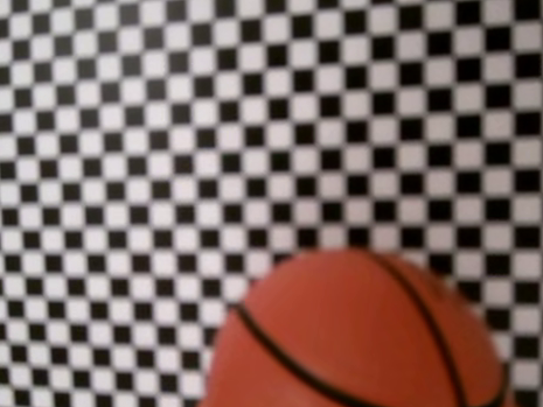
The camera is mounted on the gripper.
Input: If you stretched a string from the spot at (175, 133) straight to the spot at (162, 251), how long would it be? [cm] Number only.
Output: 3.1
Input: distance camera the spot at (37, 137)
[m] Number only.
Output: 0.114
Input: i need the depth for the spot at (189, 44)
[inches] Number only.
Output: 4.1
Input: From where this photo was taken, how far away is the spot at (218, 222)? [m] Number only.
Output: 0.107
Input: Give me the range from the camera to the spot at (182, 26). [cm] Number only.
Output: 10.3
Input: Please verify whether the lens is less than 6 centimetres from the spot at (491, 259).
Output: No
